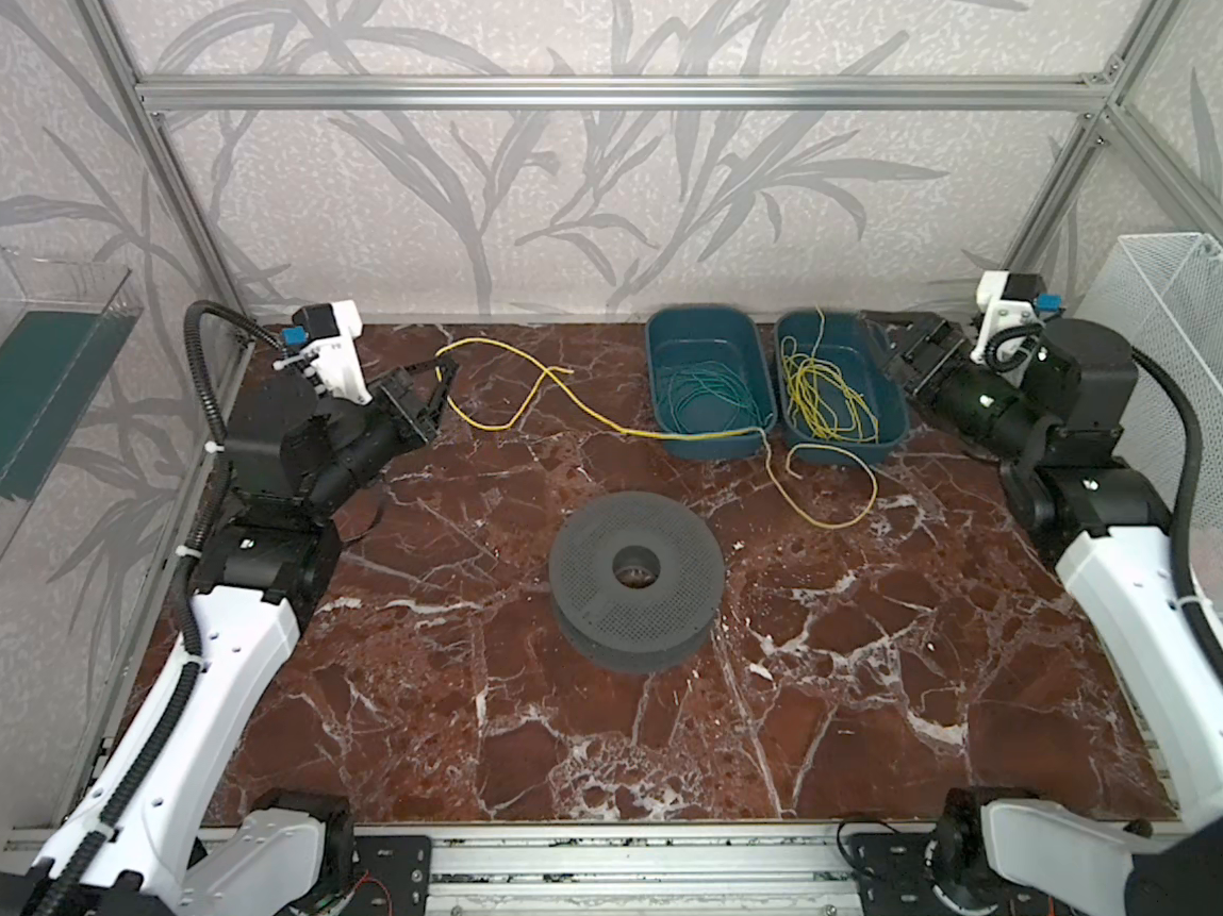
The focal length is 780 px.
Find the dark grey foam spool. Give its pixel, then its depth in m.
(650, 597), 0.873 m
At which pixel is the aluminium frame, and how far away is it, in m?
(217, 261), 1.157 m
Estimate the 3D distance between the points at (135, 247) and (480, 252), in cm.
45.8
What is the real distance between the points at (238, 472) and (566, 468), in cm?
56.8
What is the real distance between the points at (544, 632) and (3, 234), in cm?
70.2
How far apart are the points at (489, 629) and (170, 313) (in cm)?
62.9
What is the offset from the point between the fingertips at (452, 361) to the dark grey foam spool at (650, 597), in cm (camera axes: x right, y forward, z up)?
19.7, 14.4, -25.8
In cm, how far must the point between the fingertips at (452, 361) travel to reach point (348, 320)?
10.7
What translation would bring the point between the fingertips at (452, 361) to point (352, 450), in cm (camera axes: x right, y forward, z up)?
-6.2, -10.6, -7.5
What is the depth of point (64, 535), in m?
0.867
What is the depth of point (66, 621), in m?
0.868
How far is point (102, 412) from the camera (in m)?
0.945
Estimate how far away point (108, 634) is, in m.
0.938
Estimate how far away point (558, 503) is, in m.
1.031
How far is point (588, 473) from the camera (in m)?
1.057
